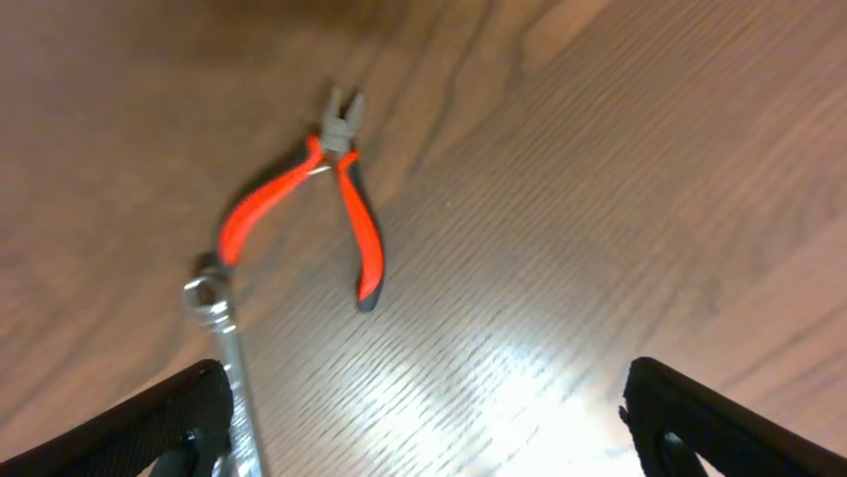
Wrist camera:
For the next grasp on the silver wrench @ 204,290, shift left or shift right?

left

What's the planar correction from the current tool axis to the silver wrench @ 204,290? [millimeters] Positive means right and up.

(-112, -46)

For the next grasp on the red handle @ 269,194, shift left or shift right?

left

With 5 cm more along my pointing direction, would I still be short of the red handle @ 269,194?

yes

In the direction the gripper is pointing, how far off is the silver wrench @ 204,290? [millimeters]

117

